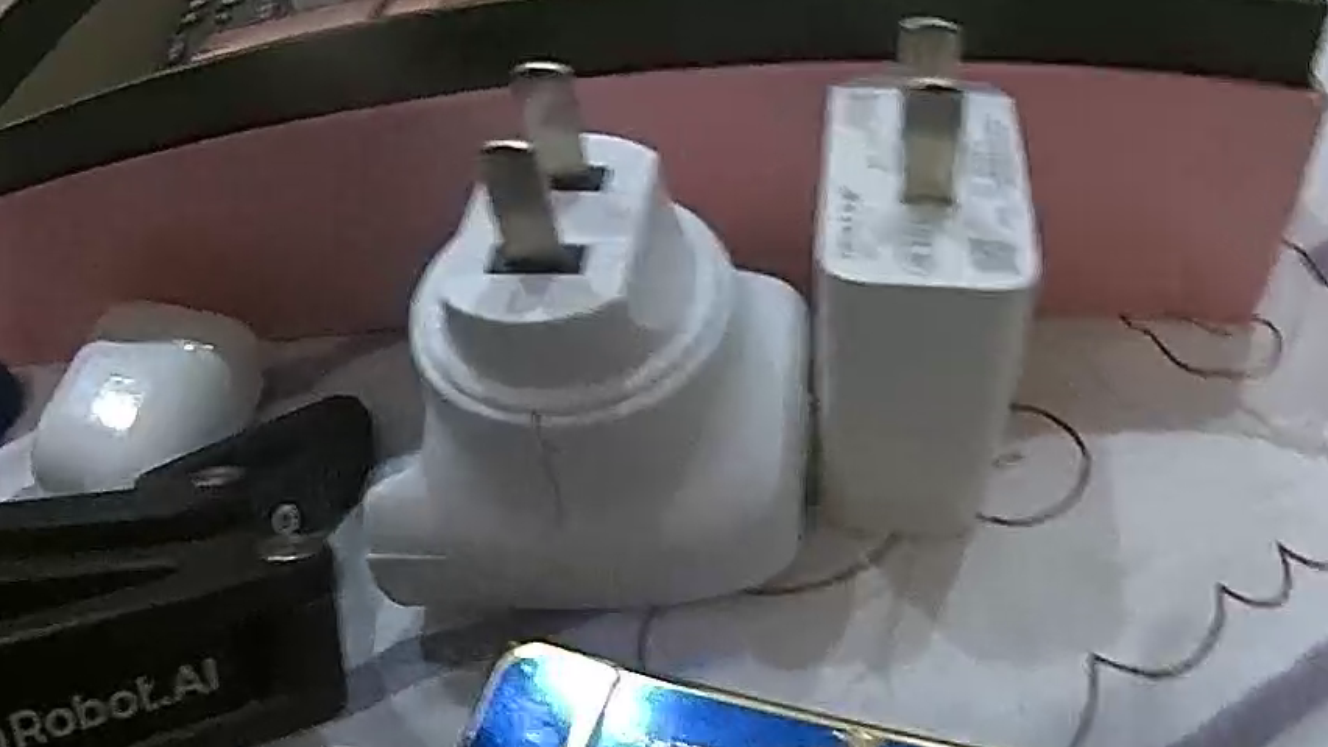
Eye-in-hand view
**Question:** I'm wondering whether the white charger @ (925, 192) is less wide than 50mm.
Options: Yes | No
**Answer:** Yes

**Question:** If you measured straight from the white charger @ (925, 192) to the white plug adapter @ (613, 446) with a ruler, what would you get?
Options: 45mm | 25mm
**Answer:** 45mm

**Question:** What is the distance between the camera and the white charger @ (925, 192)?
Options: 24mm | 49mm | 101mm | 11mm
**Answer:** 101mm

